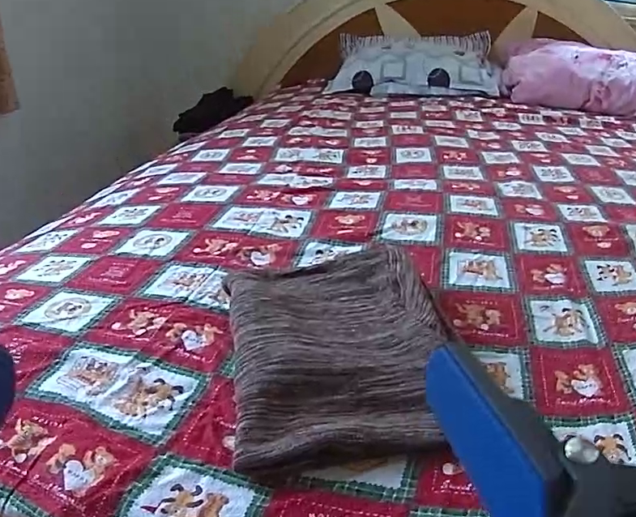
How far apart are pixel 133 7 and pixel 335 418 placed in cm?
202.3

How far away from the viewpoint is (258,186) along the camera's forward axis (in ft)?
2.808

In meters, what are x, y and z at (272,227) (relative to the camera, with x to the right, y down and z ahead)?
(-0.065, -0.045, 0.711)

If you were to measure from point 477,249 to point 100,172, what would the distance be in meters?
1.671

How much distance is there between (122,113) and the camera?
195.6 centimetres

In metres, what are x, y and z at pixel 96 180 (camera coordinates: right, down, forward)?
(-0.887, -0.308, 1.837)

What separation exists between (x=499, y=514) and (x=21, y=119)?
1.758m

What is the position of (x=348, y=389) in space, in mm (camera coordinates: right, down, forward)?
(26, 100, 373)

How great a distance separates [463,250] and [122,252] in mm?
459

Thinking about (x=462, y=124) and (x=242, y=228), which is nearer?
(x=242, y=228)

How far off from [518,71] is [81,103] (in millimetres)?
1584

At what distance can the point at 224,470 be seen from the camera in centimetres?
33.5

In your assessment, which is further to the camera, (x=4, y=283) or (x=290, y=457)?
(x=4, y=283)

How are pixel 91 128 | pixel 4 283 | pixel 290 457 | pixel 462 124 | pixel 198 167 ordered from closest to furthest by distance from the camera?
pixel 290 457, pixel 4 283, pixel 198 167, pixel 462 124, pixel 91 128

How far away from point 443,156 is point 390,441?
0.774m

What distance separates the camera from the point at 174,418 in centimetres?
38.3

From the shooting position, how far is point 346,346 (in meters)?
0.413

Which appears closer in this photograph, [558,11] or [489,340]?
[489,340]

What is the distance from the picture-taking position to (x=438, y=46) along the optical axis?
1556mm

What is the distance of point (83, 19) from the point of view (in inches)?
64.78

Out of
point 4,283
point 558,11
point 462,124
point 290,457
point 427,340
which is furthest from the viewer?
point 558,11

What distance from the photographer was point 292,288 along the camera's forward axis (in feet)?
1.588

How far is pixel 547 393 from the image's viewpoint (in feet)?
1.308
